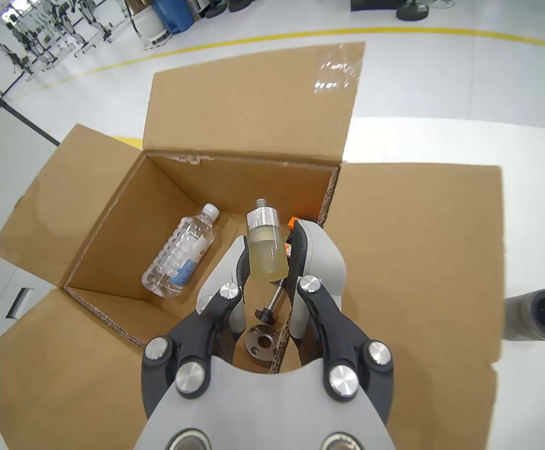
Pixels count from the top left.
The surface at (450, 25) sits 136 centimetres from the camera.
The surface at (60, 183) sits 29 centimetres from the camera.
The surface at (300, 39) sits 181 centimetres from the camera.
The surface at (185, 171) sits 33 centimetres from the camera.
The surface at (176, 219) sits 42 centimetres from the camera.
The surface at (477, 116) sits 102 centimetres from the camera.
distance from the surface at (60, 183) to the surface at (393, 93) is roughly 168 centimetres
